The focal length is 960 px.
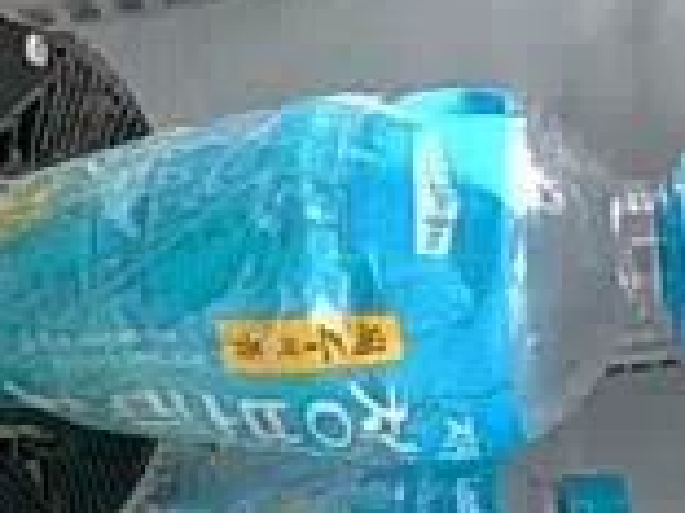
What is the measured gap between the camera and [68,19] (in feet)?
0.974

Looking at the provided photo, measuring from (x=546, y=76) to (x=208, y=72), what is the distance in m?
0.109

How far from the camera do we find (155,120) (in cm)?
33.2

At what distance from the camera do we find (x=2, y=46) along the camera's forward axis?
0.156m

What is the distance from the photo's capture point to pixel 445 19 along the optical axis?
29.1 centimetres

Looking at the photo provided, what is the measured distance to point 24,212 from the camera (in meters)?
0.149

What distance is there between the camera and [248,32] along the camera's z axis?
298 mm

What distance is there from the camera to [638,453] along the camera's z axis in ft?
1.544

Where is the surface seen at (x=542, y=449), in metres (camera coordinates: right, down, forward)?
(0.103, 0.100, 0.482)

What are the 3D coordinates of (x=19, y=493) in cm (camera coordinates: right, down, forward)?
(-4.9, 3.6, 15.0)

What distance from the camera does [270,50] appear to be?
0.304m

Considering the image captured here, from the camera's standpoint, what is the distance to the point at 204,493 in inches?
12.75

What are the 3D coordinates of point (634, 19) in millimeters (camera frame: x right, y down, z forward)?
(90, -73, 288)
